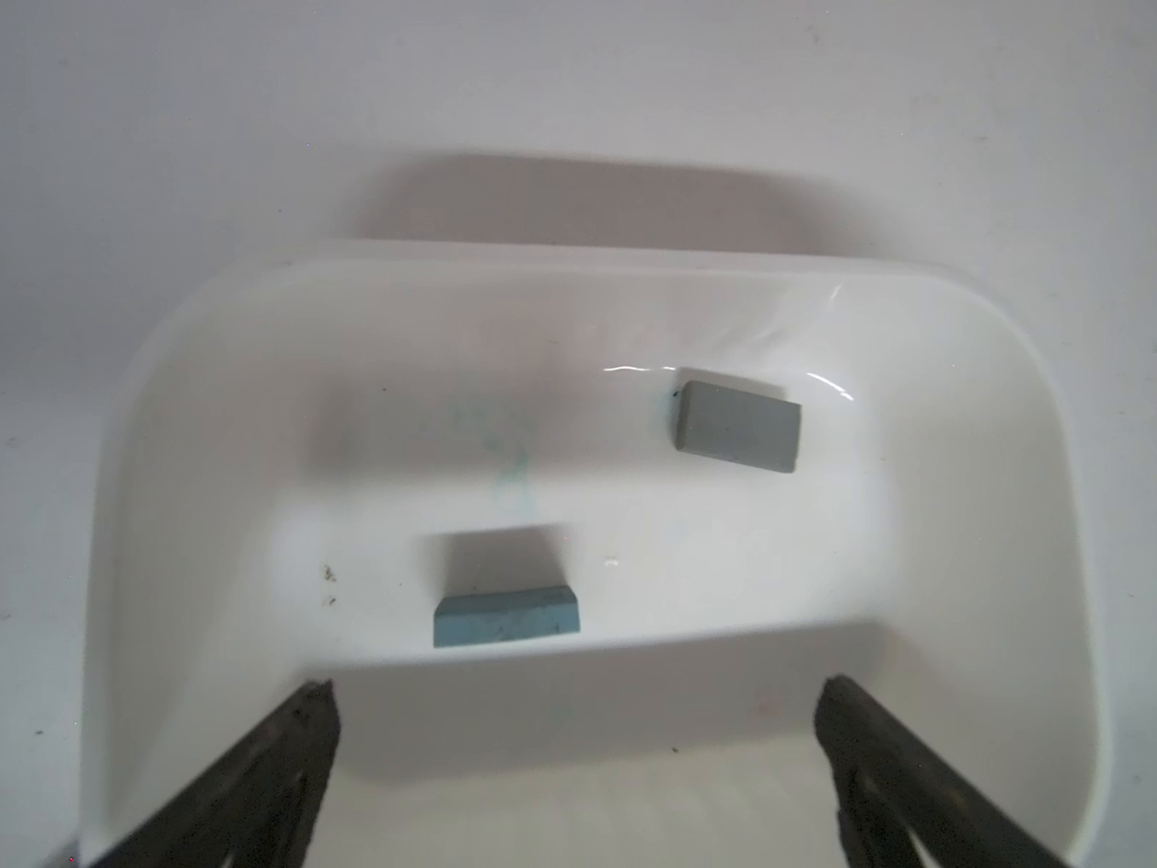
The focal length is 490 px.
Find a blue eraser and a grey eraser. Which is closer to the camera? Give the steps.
Blue eraser: at (508, 616), depth ≈ 14.6 cm
Grey eraser: at (735, 426), depth ≈ 17.9 cm
Depths: 14.6 < 17.9
Answer: blue eraser
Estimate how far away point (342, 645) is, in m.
0.16
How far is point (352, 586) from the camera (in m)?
0.16
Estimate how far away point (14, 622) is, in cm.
15.1
